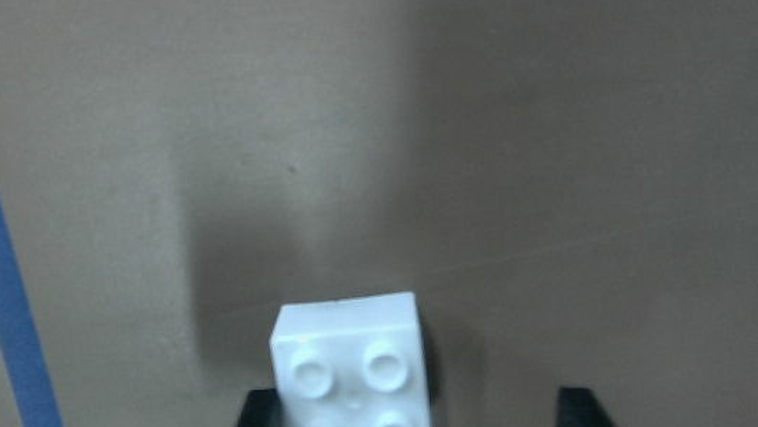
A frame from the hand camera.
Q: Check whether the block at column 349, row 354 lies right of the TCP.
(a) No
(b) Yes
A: a
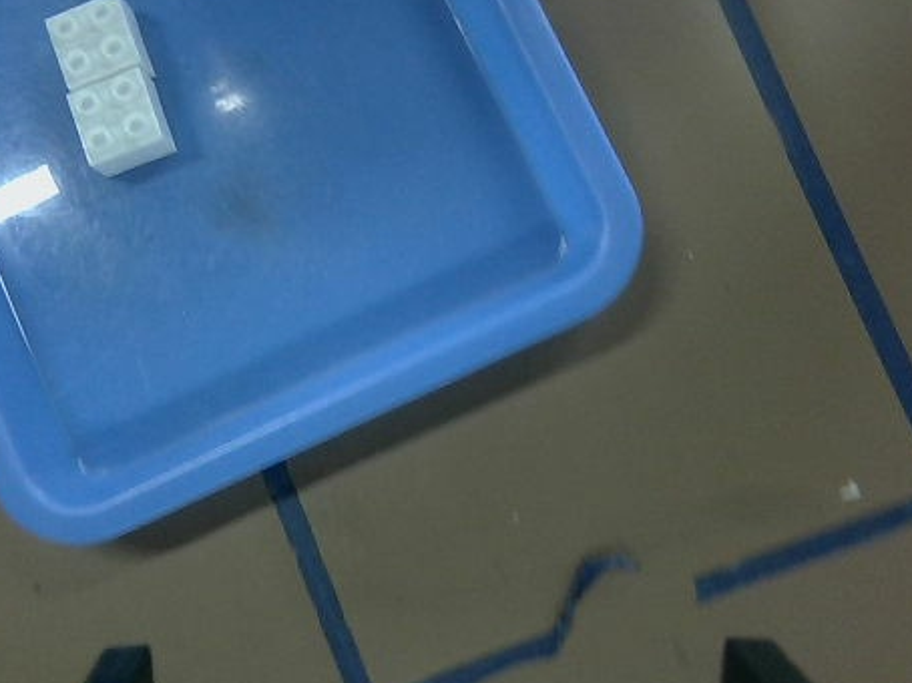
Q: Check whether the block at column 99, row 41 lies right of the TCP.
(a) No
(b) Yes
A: a
